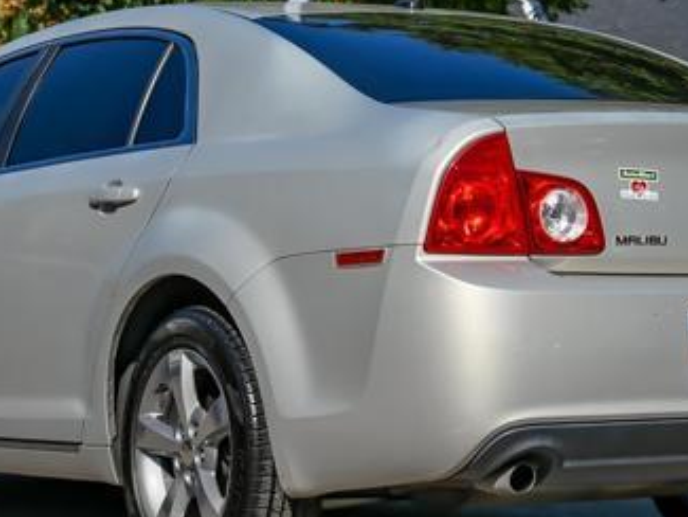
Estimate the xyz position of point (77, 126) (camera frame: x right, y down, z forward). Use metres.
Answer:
(-0.78, -0.39, 7.11)

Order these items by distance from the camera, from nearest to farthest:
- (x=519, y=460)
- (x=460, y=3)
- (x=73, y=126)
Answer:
1. (x=519, y=460)
2. (x=73, y=126)
3. (x=460, y=3)

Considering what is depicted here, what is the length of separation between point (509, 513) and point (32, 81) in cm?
222

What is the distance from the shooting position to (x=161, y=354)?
6408mm

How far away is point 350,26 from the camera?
267 inches

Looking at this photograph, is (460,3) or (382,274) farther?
(460,3)

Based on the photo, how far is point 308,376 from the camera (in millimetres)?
5862

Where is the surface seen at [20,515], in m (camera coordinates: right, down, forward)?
(-1.09, 0.86, 8.19)

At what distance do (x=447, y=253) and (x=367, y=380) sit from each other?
1.19 ft

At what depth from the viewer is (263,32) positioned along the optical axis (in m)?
6.61

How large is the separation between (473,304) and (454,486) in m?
0.46

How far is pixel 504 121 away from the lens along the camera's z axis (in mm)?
5757

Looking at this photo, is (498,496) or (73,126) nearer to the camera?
(498,496)

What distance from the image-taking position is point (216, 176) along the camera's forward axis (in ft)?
20.6

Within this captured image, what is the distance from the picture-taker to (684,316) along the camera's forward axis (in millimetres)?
5768

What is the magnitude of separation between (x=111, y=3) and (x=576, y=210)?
66.1ft

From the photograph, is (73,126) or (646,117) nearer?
(646,117)

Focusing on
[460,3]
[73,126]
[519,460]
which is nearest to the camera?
[519,460]

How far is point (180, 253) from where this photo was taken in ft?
20.6

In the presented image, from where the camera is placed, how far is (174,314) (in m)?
6.39

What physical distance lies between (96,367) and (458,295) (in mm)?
1492

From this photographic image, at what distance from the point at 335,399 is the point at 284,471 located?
25cm

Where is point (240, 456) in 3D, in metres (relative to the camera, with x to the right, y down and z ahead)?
(-0.26, 0.49, 6.05)
